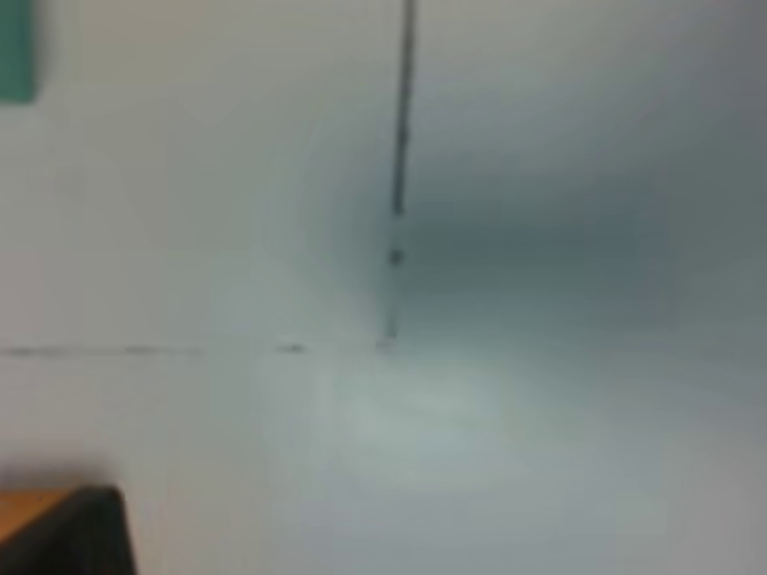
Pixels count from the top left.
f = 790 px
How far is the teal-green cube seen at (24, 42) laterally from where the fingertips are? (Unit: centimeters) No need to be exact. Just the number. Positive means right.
-10
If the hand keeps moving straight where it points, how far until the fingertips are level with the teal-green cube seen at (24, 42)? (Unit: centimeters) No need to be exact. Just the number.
13
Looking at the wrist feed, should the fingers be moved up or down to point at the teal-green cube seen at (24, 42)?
up
